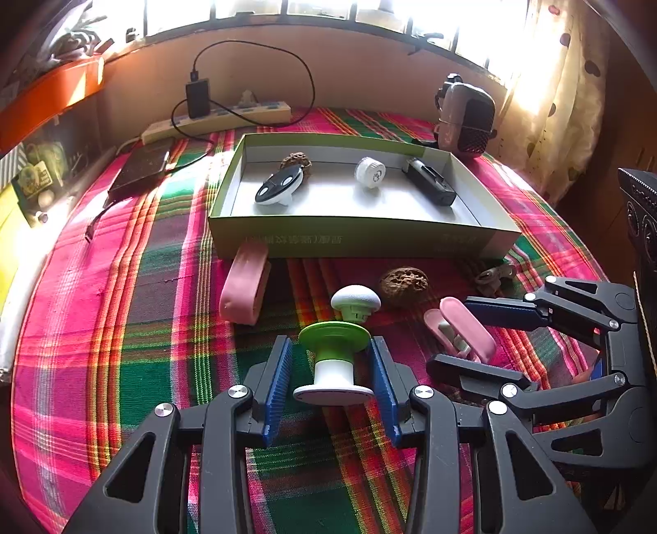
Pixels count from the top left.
Operator: Distance of the power strip at x=218, y=119 from the lens? No need to be exact.
Robot: 0.31 m
Operator: For the dark flat pack at x=140, y=169 and the black-and-white gadget at x=281, y=185, how much farther from the camera is the first? No need to be exact.
Robot: 0.04 m
Operator: Find the distance between the white cap at x=370, y=173 and the camera. No need to be exact.
Robot: 0.21 m
Operator: In this picture, how far from the camera is the spot at pixel x=337, y=151? No need to be exact.
Robot: 0.25 m
Operator: camera to the spot at pixel x=143, y=285 distance pls
No need to be exact.
Robot: 0.14 m
Operator: If I'm looking through this camera, how far away is the spot at pixel x=318, y=397? No need to be exact.
Robot: 0.09 m
